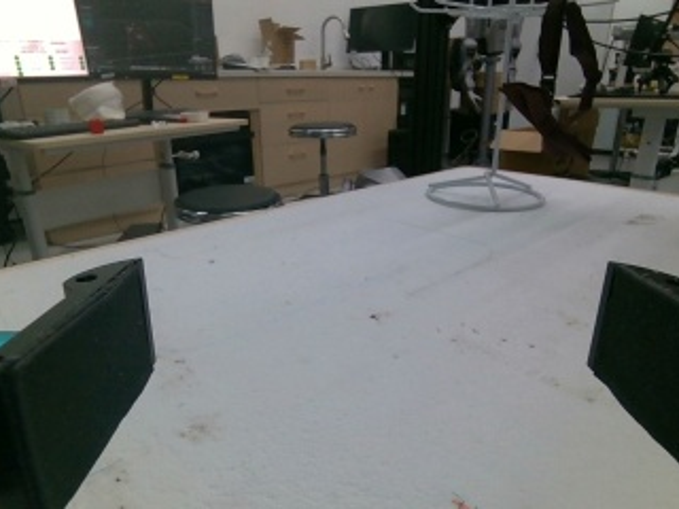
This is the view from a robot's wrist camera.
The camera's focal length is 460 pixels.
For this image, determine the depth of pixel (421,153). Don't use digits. two hundred forty centimetres
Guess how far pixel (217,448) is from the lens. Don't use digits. eighteen centimetres
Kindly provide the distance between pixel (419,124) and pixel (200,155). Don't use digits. one hundred twenty-six centimetres
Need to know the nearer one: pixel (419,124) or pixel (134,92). pixel (134,92)
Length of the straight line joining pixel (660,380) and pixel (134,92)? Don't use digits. two hundred twenty-three centimetres
